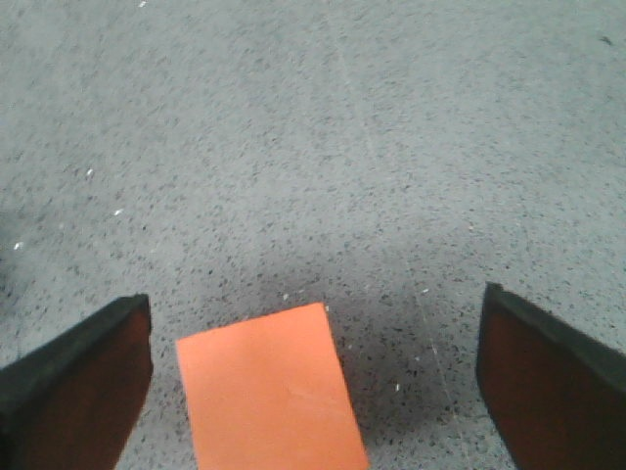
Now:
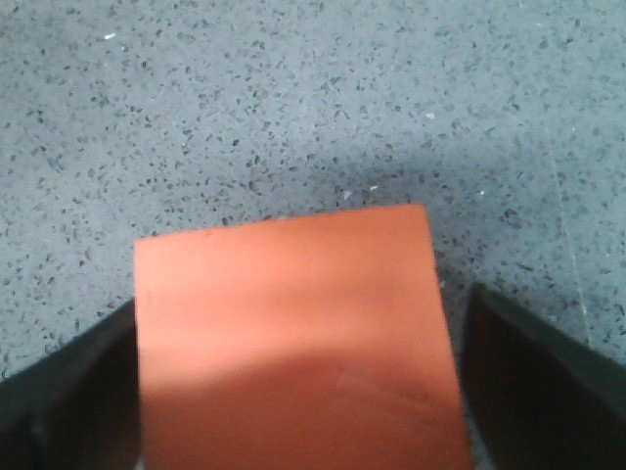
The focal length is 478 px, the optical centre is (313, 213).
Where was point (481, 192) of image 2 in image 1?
[367, 286]
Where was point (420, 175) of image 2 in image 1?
[329, 279]
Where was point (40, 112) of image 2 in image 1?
[76, 267]
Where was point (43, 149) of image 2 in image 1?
[81, 292]
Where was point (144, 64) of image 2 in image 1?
[144, 226]
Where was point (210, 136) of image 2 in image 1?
[193, 269]
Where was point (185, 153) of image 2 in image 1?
[178, 282]
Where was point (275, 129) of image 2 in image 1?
[235, 260]
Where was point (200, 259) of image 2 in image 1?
[213, 348]
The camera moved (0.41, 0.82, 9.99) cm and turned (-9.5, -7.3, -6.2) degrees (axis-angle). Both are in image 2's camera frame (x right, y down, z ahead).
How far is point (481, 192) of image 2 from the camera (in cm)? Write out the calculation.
Match in image 1: (367, 286)
Lens distortion: small
With the camera's turn undone = (367, 286) rotated by (9.5, 7.3, 6.2) degrees = (425, 216)
Shift in x = 425 - 481 = -56 px
Pixels from centre = 425 - 313 = 112 px
Depth = (focal length * move right - pixels from centre * move ahead) / shift = (478 * 0.41 - 112 * 9.99) / (-56) = (195.98 - 1118.88) / (-56) = -922.9 / (-56) = 16.5 cm
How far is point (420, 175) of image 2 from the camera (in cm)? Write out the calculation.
Match in image 1: (329, 279)
Lens distortion: small
With the camera's turn undone = (329, 279) rotated by (9.5, 7.3, 6.2) degrees = (387, 204)
Shift in x = 387 - 420 = -33 px
Pixels from centre = 387 - 313 = 74 px
Depth = (focal length * move right - pixels from centre * move ahead) / shift = (478 * 0.41 - 74 * 9.99) / (-33) = (195.98 - 739.26) / (-33) = -543.28 / (-33) = 16.5 cm
